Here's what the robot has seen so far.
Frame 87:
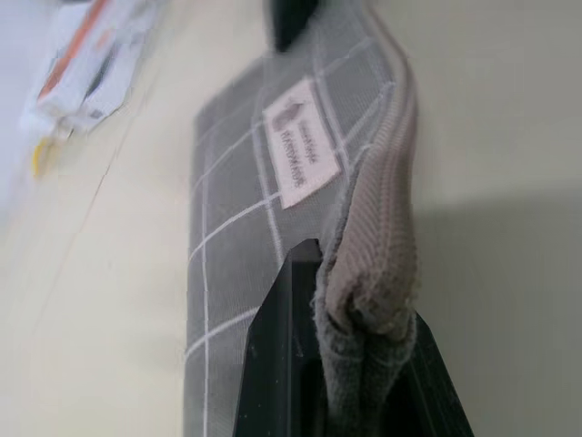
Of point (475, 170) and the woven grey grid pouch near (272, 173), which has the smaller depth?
Point (475, 170)
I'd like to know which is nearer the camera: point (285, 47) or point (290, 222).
Point (290, 222)
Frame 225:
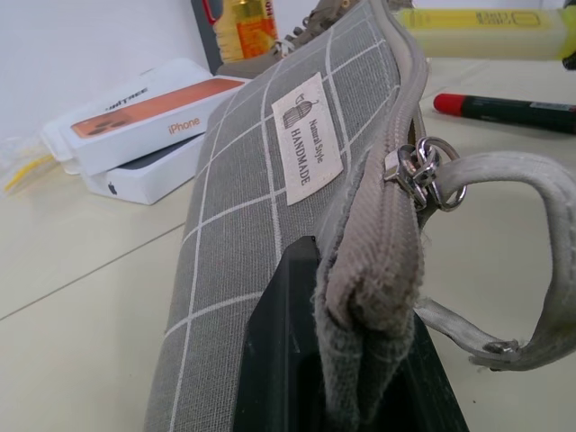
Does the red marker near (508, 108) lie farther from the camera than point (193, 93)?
Nope
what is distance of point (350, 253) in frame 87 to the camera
6.1cm
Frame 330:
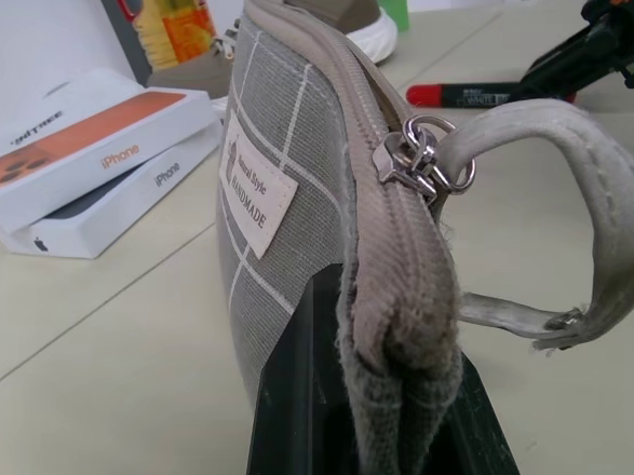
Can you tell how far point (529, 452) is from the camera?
11.8cm
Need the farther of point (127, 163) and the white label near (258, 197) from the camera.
Point (127, 163)
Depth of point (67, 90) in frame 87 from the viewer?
38.4cm
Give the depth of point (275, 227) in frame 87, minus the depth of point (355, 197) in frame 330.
4.4cm
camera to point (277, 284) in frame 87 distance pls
7.2cm
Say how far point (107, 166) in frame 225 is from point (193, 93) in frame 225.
11.3cm
